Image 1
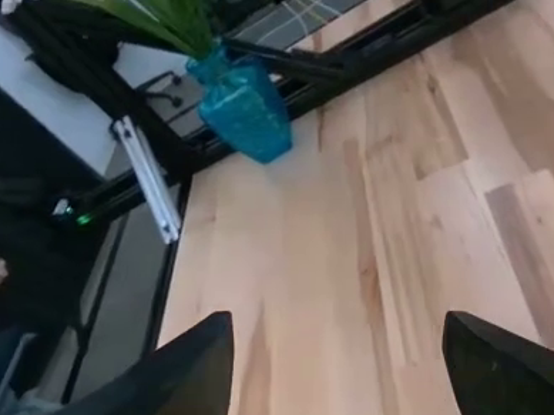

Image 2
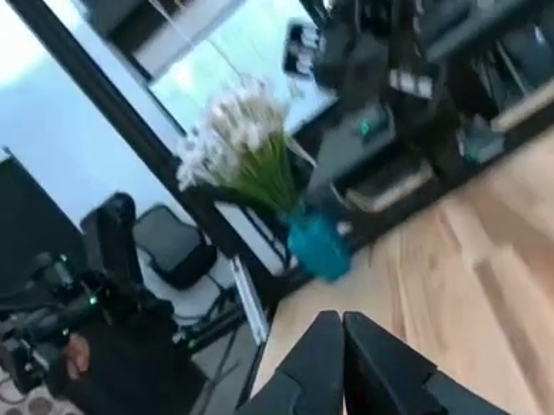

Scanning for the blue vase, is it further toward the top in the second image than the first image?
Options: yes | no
no
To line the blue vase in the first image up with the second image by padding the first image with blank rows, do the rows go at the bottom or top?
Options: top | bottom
top
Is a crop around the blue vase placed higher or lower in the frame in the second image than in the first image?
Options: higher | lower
lower
